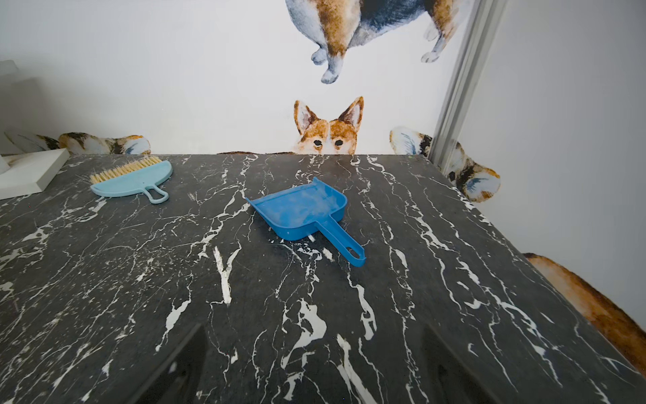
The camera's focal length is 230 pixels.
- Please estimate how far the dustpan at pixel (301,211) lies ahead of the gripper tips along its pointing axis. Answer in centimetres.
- approximately 22.4 cm
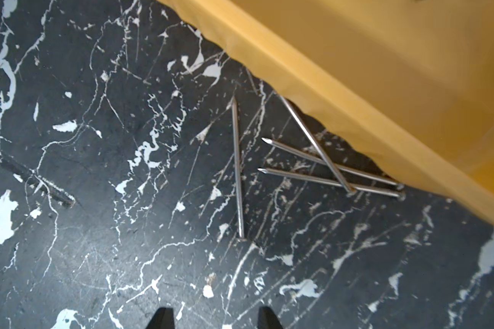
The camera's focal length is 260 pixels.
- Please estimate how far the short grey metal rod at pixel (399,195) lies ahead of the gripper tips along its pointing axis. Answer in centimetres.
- approximately 5.4 cm
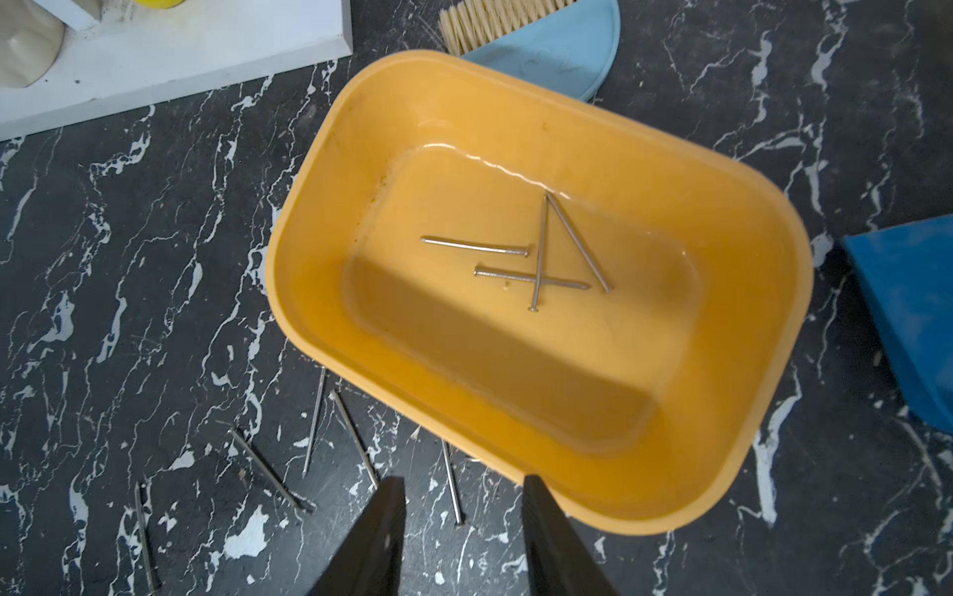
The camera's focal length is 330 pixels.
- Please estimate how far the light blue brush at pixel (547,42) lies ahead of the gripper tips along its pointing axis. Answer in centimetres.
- approximately 22.5 cm
